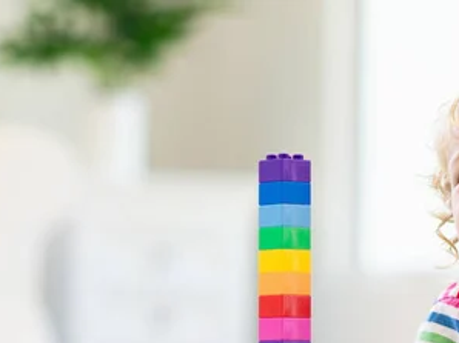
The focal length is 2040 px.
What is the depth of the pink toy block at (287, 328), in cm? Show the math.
Edges: (258, 329), (310, 329)
Physical size ≈ 4.1 cm
Size in the image = 310 − 258 = 52 px
Depth = focal length × physical size ÷ size in the image = 2040 × 4.1 ÷ 52 = 160.8 cm
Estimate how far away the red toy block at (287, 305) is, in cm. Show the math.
Edges: (258, 306), (310, 306)
Physical size ≈ 4.2 cm
Size in the image = 310 − 258 = 52 px
Depth = focal length × physical size ÷ size in the image = 2040 × 4.2 ÷ 52 = 164.8 cm
